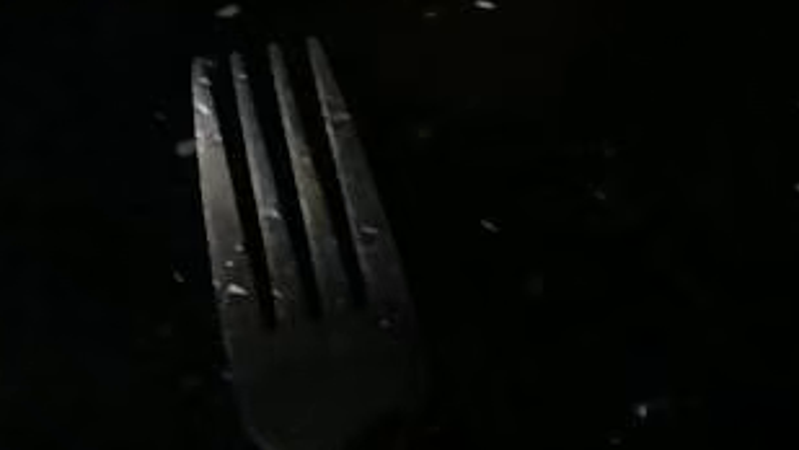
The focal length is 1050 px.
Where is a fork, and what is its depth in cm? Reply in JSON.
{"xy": [324, 347], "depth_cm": 11.8}
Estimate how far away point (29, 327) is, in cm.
13.0
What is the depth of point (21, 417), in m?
0.122
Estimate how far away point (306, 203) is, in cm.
13.0
